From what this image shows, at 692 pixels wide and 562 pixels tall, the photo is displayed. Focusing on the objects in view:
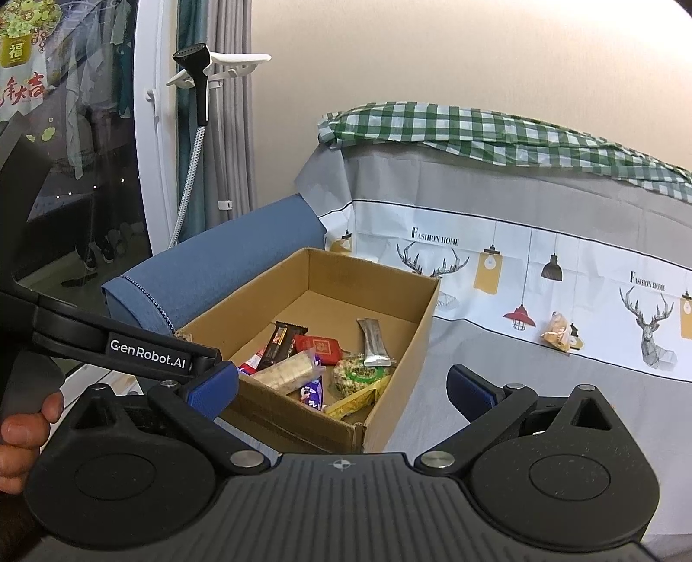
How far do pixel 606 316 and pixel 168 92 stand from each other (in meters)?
1.540

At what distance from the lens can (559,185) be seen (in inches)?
25.99

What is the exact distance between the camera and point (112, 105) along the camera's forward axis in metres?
1.015

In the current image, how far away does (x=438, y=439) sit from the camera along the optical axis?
0.411 metres

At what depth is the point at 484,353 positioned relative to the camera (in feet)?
1.874

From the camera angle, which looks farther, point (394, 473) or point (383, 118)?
point (383, 118)

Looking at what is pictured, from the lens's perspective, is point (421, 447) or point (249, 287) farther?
point (249, 287)

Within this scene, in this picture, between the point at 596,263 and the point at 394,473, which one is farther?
the point at 596,263

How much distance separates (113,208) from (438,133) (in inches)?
54.61

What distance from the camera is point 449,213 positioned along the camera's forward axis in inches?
31.28

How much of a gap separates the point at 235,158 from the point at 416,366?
3.310 ft

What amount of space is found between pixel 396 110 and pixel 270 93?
1.834ft

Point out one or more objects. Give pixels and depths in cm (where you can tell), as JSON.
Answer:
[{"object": "braided hose", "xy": [190, 173], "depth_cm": 84.7}, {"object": "glass door", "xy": [78, 182]}]

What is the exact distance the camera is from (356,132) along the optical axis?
2.602 feet

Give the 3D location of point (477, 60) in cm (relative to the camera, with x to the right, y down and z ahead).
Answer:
(39.5, -67.9, 72.1)

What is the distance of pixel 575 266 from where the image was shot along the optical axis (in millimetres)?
652

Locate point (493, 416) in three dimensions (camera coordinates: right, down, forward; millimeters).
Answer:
(38, 32, 72)

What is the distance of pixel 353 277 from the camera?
0.634 m
